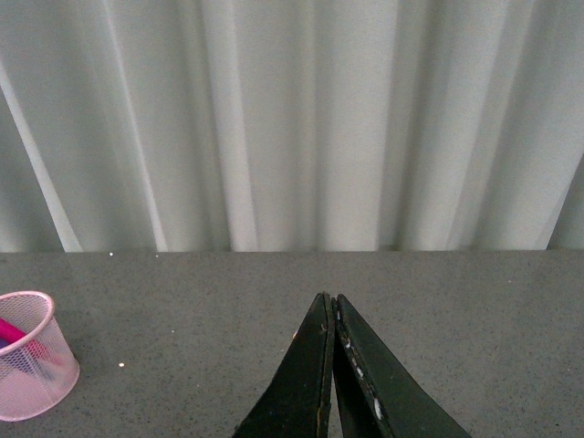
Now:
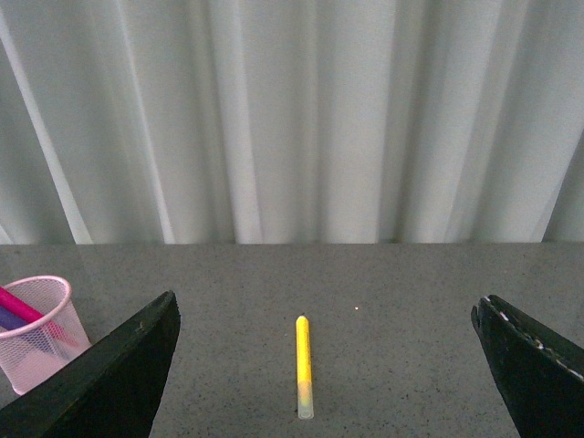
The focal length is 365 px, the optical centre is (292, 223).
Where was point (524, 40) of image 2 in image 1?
[530, 41]
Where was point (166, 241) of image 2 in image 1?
[158, 249]
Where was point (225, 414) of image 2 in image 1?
out of view
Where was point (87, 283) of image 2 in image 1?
[75, 294]
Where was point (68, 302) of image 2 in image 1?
[52, 319]
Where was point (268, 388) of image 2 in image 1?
hidden
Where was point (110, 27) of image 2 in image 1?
[98, 27]
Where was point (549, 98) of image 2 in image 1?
[556, 101]
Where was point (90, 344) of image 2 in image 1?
[76, 362]
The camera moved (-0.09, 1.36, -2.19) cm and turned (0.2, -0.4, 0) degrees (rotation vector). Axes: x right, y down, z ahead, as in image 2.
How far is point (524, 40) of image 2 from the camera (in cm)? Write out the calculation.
In image 1: (530, 41)
Lens distortion: small
Corrected for the turn = (530, 41) rotated by (-0.2, 0.4, 0) degrees = (533, 42)
Disparity in x = 533 − 524 = 9 px, too small to triangulate
Depth by eye ≈ 51.4 cm
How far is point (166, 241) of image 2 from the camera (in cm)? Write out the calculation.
In image 1: (158, 249)
Lens distortion: small
Corrected for the turn = (158, 249) rotated by (-0.2, 0.4, 0) degrees = (161, 250)
Disparity in y = 250 − 241 = 9 px, too small to triangulate
Depth by eye ≈ 66.0 cm
